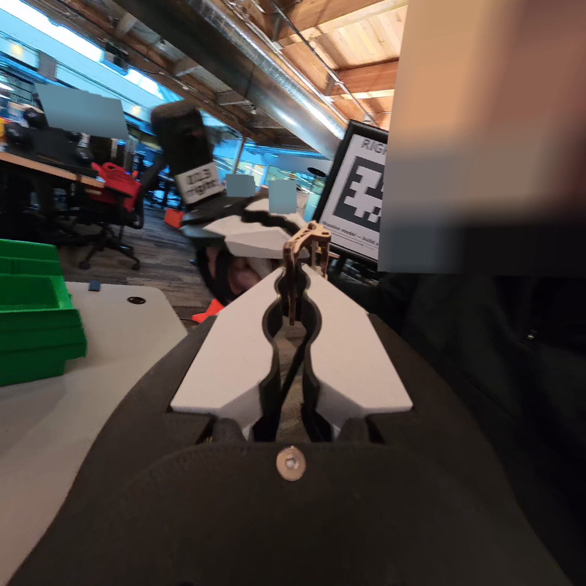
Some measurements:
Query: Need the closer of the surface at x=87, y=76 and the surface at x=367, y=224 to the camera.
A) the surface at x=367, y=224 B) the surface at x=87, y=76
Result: A
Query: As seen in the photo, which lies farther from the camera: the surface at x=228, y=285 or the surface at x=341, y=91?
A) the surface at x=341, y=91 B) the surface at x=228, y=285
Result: A
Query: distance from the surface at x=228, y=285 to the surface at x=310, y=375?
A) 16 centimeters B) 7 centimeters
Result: A
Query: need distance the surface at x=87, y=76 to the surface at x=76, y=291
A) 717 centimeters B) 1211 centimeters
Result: A
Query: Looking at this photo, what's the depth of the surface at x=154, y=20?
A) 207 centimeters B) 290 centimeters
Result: B
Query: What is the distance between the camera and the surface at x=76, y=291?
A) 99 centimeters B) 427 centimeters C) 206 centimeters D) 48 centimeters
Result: D
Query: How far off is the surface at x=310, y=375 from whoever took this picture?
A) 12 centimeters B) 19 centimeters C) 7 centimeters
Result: C
